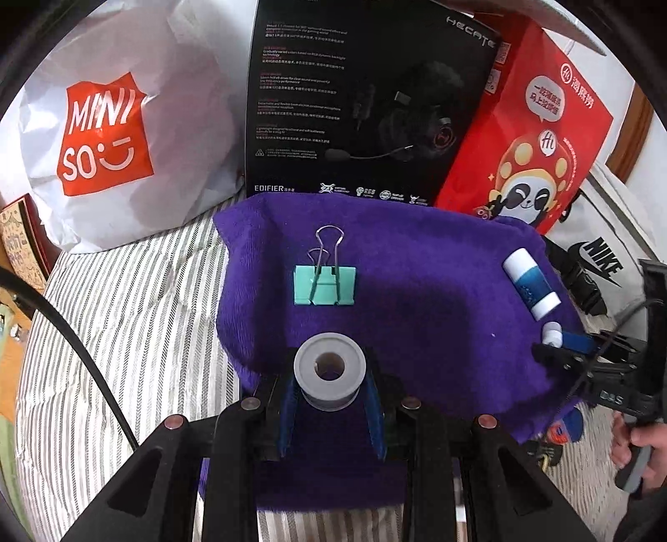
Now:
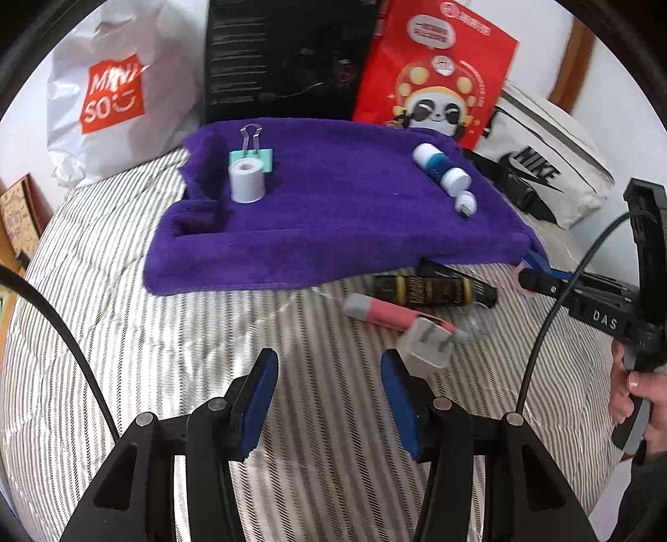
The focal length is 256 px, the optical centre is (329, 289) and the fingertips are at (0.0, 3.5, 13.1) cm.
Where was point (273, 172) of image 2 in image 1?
[354, 303]
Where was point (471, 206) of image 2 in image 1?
[558, 344]
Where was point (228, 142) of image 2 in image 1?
[283, 229]
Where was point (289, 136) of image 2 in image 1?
[369, 227]
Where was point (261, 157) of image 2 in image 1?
[340, 279]
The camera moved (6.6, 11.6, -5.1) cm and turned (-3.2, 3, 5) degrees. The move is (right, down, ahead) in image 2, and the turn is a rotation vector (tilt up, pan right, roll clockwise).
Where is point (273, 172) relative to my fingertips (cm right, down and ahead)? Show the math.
In image 1: (354, 303)
Lens distortion: too large to triangulate
Depth ≈ 23.6 cm
Right of the camera ≈ -5.6 cm
Down from the camera ≈ -11.8 cm
Offset = (right, down, depth) - fingertips = (-5.6, -11.8, 23.6) - (0.0, 3.5, 13.1) = (-5.6, -15.3, 10.5) cm
Is that point where the fingertips would close? no
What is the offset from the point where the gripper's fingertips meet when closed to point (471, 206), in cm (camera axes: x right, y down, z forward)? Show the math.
In image 1: (558, 344)
Lens distortion: too large to triangulate
Depth ≈ 23.9 cm
Right of the camera ≈ 15.5 cm
Down from the camera ≈ -9.1 cm
Offset = (right, down, depth) - fingertips = (15.5, -9.1, 23.9) - (0.0, 3.5, 13.1) = (15.5, -12.6, 10.8) cm
Is that point where the fingertips would close? no
